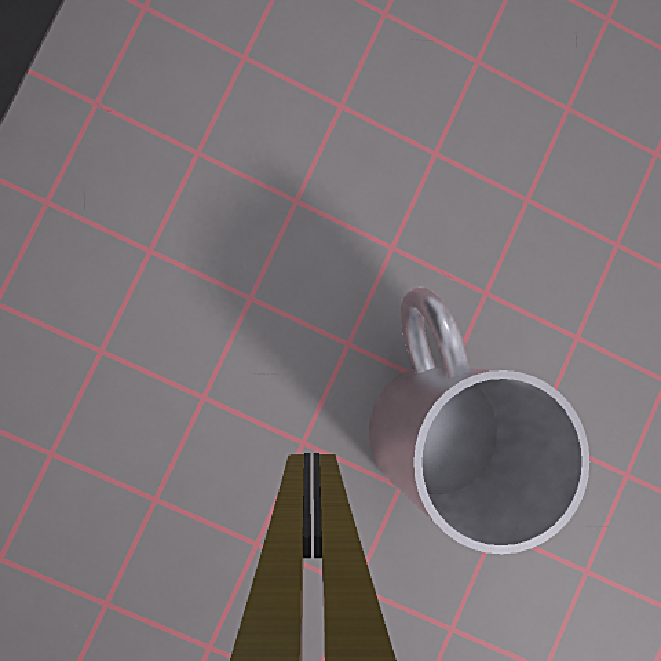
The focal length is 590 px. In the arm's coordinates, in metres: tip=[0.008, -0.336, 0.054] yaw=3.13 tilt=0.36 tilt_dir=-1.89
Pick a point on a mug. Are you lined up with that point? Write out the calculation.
Mug: pixel (478, 442)
Spot straight below the gripper: (284, 413)
Gap right in the image ≈ 0.094 m
Gap up in the image ≈ -0.017 m
Image right, in the arm's axes = (cos(yaw), sin(yaw)) = (cos(3.13), sin(3.13)) = (-1.000, 0.012)
Image up, in the arm's axes = (-sin(yaw), cos(yaw)) = (-0.012, -1.000)
Move = gap right * image right + gap up * image up = 0.094 * (-1.000, 0.012) + (-0.017) * (-0.012, -1.000) = (-0.094, 0.018) m
Target = tip + move = (0.008, -0.336) + (-0.094, 0.018) = (-0.086, -0.318) m
Distance to move = sqrt((-0.094)^2 + 0.018^2) = 0.096 m
Lined up (within 0.02 m)? 0.096 >= 0.02, so no
